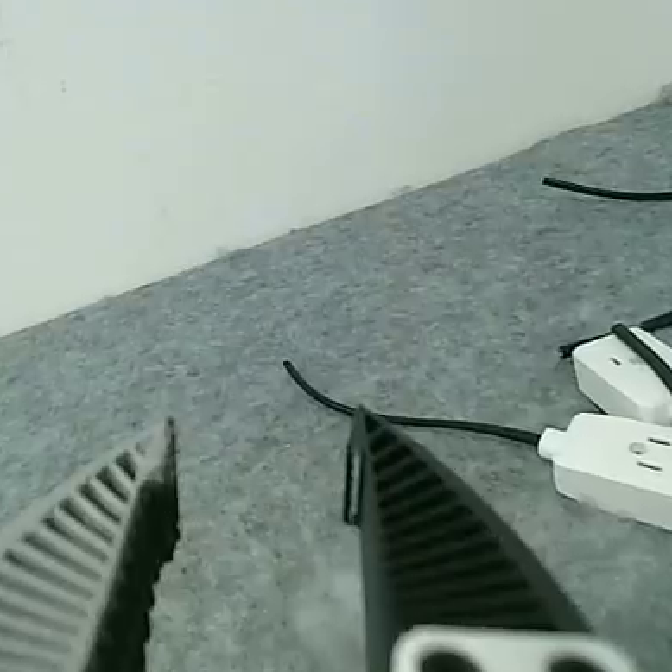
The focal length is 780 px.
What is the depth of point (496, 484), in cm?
28.7
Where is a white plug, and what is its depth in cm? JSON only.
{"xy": [634, 469], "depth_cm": 25.5}
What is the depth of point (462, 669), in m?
0.07
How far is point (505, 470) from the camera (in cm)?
29.2
